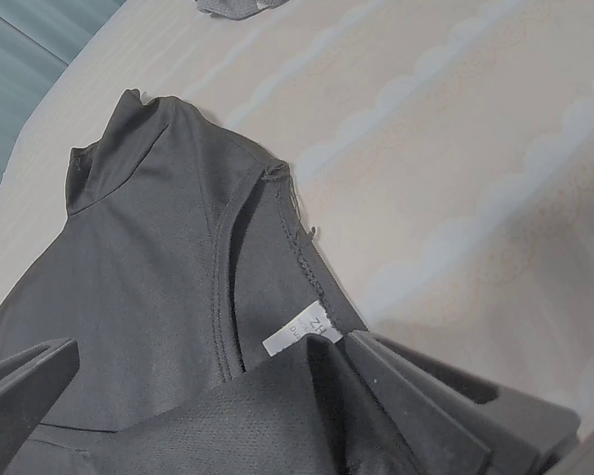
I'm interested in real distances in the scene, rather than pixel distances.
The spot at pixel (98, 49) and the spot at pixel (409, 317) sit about 973 millimetres from each other.
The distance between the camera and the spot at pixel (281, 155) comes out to 173 millimetres.
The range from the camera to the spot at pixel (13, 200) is 515 millimetres.
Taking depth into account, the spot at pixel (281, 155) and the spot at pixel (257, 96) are 63 millimetres apart.
